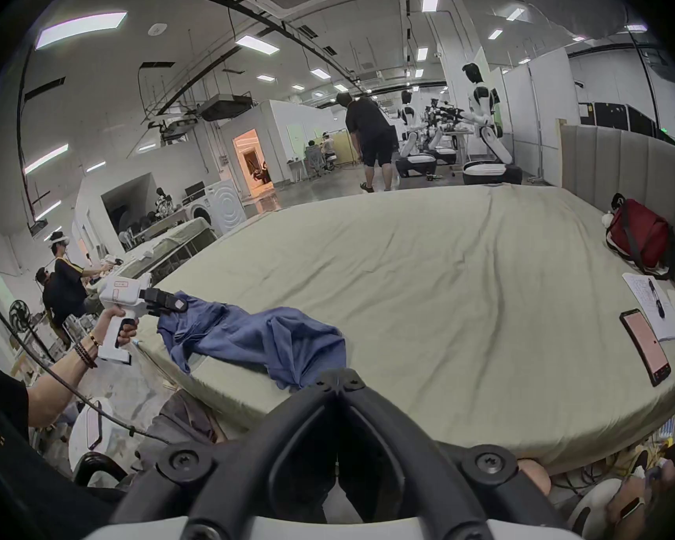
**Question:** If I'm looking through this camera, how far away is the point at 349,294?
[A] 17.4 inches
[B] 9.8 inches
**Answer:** A

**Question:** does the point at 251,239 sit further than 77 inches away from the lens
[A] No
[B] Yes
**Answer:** A

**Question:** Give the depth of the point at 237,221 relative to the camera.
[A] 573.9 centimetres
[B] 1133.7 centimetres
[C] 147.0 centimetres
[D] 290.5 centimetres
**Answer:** D

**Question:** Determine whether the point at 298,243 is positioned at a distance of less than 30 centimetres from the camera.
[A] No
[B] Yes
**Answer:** A

